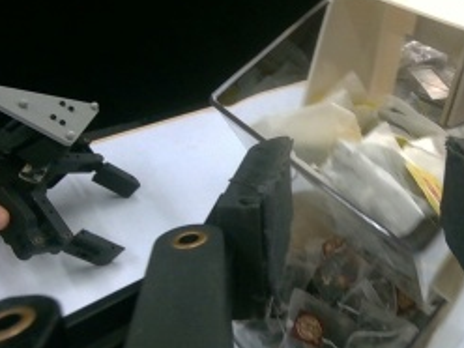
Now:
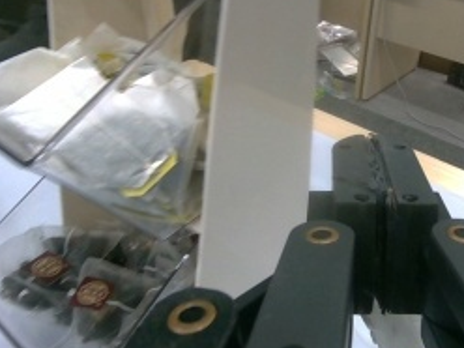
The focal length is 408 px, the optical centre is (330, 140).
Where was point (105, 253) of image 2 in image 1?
[305, 283]
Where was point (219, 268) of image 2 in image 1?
[444, 332]
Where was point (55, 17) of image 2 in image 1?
[315, 66]
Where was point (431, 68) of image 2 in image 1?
out of view
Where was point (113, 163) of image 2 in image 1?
hidden
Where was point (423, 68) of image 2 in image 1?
out of view
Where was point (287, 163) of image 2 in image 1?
out of view
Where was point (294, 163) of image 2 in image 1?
out of view
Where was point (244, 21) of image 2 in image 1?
out of view
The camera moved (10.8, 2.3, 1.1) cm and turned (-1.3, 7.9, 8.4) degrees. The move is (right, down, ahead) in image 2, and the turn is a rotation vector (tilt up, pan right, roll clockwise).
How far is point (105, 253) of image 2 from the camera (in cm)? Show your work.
Match in image 1: (305, 283)
Lens distortion: small
Without the rotation = (305, 283) rotated by (1.3, -7.9, -8.4) degrees = (269, 281)
Parallax in x = 269 − 105 = 164 px
Pixels from centre = 269 − 330 = -61 px
Depth = (focal length × move right − pixels from centre × move ahead) ÷ parallax = (408 × 10.8 − (-61) × 1.1) ÷ 164 = (4406.4 − (-67.1)) ÷ 164 = 4473.5 ÷ 164 = 27.3 cm
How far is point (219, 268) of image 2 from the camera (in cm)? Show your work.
Match in image 1: (444, 332)
Lens distortion: small
Without the rotation = (444, 332) rotated by (1.3, -7.9, -8.4) degrees = (409, 301)
Parallax in x = 409 − 219 = 190 px
Pixels from centre = 409 − 330 = 79 px
Depth = (focal length × move right − pixels from centre × move ahead) ÷ parallax = (408 × 10.8 − 79 × 1.1) ÷ 190 = (4406.4 − 86.9) ÷ 190 = 4319.5 ÷ 190 = 22.7 cm
